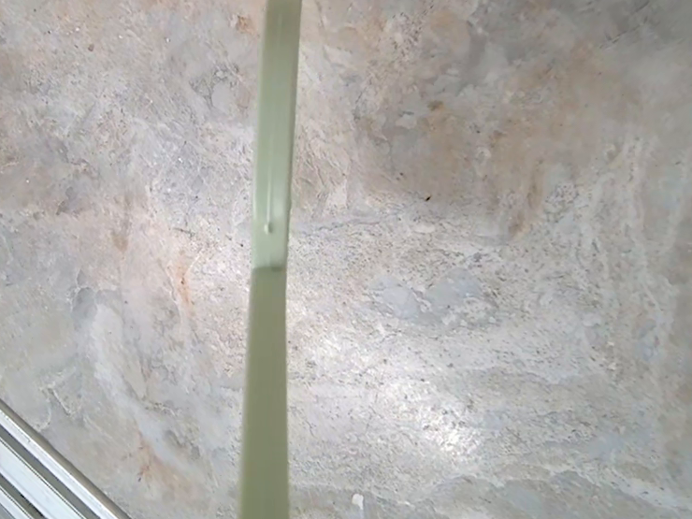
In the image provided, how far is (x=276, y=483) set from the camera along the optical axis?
0.297 feet

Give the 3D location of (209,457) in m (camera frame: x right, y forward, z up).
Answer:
(-0.074, 0.329, -0.098)

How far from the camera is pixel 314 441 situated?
0.31m

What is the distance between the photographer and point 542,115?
0.25 m

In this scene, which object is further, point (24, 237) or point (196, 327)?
point (24, 237)

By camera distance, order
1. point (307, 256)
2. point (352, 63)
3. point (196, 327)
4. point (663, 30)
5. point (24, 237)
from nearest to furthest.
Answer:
1. point (663, 30)
2. point (352, 63)
3. point (307, 256)
4. point (196, 327)
5. point (24, 237)

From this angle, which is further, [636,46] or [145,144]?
[145,144]

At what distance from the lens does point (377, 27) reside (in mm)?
264

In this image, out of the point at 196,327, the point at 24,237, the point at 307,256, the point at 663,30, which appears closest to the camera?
the point at 663,30

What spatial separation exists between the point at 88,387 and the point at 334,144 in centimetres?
19.5

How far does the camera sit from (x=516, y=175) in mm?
260

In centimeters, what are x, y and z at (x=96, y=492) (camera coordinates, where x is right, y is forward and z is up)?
(-14.7, 35.6, -12.8)

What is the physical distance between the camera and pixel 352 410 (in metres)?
0.30

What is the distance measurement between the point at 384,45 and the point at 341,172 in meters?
0.05

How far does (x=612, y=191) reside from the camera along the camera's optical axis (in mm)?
252

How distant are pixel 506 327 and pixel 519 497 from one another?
2.68 inches

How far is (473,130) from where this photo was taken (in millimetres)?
261

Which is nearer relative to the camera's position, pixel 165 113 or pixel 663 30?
pixel 663 30

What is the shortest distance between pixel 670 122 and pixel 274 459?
20.7 cm

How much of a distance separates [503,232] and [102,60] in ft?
0.68

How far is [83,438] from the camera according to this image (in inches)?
13.88

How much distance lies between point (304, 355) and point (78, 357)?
0.14 metres

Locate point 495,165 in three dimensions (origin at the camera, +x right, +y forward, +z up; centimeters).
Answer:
(5.6, 26.2, 3.4)
